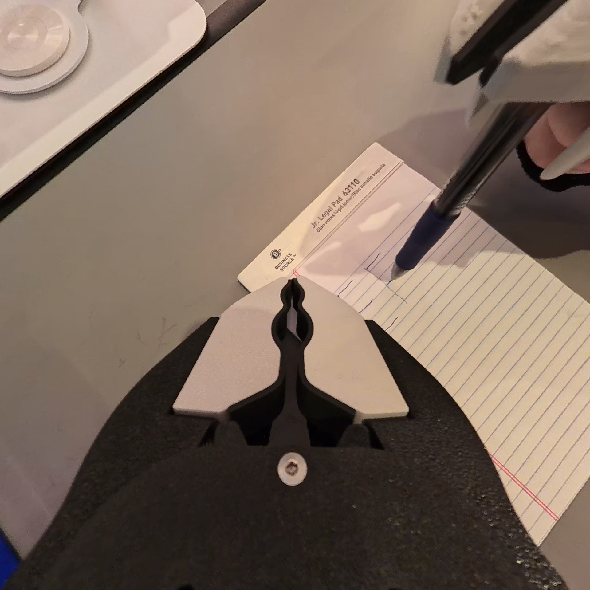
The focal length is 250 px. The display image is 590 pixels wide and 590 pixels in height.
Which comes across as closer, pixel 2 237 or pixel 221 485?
pixel 221 485

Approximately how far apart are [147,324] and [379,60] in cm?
24.0

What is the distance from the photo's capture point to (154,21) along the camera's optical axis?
0.187 meters

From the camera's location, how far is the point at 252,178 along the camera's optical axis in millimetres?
163

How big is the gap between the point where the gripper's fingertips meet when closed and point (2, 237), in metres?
0.193

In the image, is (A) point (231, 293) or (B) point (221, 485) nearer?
(B) point (221, 485)

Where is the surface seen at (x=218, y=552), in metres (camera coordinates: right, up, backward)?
(-0.012, -0.041, -0.039)

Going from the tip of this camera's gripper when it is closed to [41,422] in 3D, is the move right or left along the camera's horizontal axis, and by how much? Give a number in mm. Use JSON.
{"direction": "left", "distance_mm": 141}

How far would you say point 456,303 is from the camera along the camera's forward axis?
0.469ft

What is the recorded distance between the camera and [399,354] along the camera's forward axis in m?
0.081

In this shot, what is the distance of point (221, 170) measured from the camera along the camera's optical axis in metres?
0.165

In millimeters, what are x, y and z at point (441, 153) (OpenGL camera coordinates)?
(96, 93, -162)

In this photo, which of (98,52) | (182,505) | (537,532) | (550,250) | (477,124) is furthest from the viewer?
(98,52)

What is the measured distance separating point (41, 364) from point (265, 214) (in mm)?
159

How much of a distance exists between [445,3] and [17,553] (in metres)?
0.436

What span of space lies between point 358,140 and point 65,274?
0.679ft

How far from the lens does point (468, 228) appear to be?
151 millimetres

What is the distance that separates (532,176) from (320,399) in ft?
0.543

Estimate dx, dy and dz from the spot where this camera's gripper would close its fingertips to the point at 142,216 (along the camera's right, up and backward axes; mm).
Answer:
(-98, 43, -16)

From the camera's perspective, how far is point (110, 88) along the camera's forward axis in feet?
0.577

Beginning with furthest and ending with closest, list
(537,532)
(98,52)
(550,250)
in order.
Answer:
(98,52), (550,250), (537,532)

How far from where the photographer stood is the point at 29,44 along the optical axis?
176mm

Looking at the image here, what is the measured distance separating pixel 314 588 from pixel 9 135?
0.285 meters

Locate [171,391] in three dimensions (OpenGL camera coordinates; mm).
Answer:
(-34, -26, -68)

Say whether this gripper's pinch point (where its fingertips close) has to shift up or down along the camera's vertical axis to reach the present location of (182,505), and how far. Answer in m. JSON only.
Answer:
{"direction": "down", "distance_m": 0.045}

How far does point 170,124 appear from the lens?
0.568 feet

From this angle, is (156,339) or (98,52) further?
(98,52)
